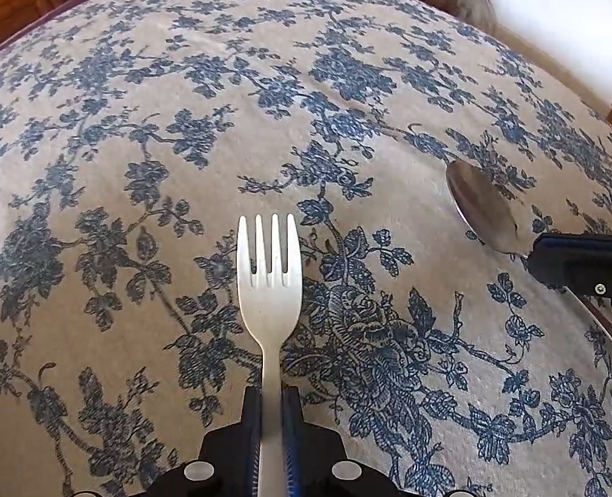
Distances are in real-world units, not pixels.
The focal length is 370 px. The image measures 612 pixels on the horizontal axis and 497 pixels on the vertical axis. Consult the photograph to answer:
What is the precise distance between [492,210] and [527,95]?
0.17m

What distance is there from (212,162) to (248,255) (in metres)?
0.07

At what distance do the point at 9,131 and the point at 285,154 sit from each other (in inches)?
9.33

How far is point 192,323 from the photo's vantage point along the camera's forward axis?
0.14 metres

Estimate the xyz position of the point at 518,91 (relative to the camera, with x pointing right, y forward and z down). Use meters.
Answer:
(0.173, 0.249, -0.133)

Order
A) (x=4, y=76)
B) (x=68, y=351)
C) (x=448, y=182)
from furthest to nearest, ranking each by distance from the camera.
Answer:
(x=4, y=76)
(x=448, y=182)
(x=68, y=351)

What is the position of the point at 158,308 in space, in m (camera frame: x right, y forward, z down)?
(-0.061, 0.145, 0.024)

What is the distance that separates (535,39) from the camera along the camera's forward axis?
1226 millimetres

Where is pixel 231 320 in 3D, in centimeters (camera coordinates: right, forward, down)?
(-2.9, 14.3, 2.8)

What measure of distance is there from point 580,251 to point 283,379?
138 millimetres

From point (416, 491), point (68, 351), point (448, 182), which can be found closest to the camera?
point (416, 491)

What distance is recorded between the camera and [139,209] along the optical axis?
174mm

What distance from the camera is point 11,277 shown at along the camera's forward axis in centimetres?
15.1

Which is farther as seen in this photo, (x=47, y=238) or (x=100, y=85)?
(x=100, y=85)

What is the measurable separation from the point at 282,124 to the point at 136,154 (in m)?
0.09

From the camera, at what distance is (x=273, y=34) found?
0.28 meters

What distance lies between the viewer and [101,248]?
162 mm

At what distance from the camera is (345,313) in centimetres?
14.6

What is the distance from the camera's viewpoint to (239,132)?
20.3cm

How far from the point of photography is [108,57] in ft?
0.89

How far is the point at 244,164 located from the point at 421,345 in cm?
12.2

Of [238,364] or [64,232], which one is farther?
[64,232]
